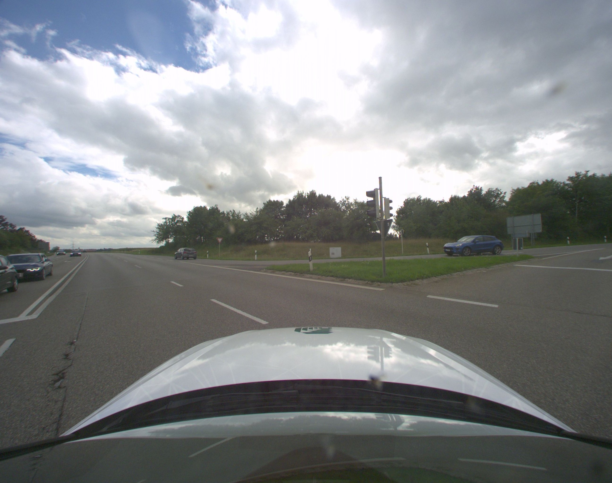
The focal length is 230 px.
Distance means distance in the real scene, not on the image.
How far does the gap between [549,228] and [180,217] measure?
72.9 m

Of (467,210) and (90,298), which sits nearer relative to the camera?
(90,298)

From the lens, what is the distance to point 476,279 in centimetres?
827

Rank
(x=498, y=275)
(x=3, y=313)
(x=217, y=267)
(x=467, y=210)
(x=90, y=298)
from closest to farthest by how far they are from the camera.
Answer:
1. (x=3, y=313)
2. (x=90, y=298)
3. (x=498, y=275)
4. (x=217, y=267)
5. (x=467, y=210)

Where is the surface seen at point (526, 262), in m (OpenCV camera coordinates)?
(12.07, 1.25, 12.77)

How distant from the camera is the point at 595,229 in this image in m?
43.1

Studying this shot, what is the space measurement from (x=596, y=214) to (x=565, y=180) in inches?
303

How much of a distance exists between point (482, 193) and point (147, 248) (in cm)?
8355

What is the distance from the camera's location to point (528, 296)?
575 cm

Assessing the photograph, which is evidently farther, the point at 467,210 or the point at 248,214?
the point at 248,214

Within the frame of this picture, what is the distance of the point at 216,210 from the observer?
182ft

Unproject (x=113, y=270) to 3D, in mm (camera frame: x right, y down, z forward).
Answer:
(-14138, 2166, 16428)

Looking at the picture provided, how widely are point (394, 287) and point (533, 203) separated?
40.0 metres

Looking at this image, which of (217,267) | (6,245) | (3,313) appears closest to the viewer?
(3,313)

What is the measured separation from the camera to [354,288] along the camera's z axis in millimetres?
7335

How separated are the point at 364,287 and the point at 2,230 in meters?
78.8

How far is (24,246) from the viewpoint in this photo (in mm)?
69191

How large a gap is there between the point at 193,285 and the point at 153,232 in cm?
6380

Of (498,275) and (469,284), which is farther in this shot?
(498,275)

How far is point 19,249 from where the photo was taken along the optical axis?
57675 mm

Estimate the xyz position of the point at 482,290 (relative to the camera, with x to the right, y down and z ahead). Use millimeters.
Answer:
(4873, 1416, 6474)

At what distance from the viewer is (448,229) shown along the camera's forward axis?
3390 centimetres

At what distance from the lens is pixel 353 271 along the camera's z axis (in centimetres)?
954
